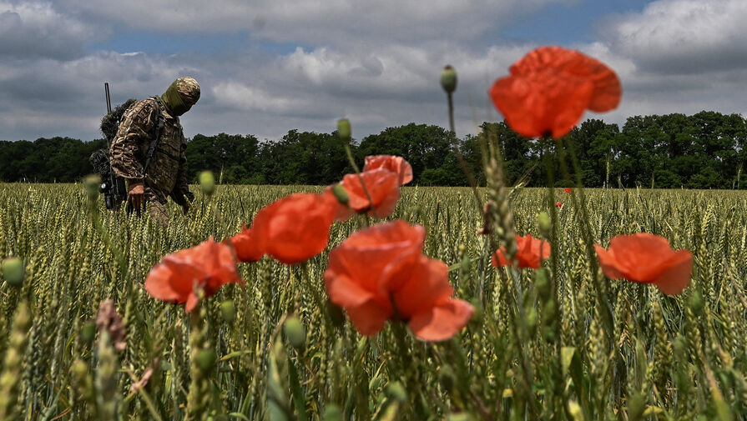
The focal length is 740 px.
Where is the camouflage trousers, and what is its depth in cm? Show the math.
Location: (153, 208)
Edge pixels: (128, 203), (169, 221)
Size in pixels = √((169 − 128)² + (221 − 203)²) = 45 px
Actual size ≈ 28.2 cm
Depth = focal length × actual size ÷ size in pixels = 740 × 28.2 ÷ 45 = 463.7 cm
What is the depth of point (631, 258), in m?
2.16
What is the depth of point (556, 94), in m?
1.95
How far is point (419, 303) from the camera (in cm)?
183.6
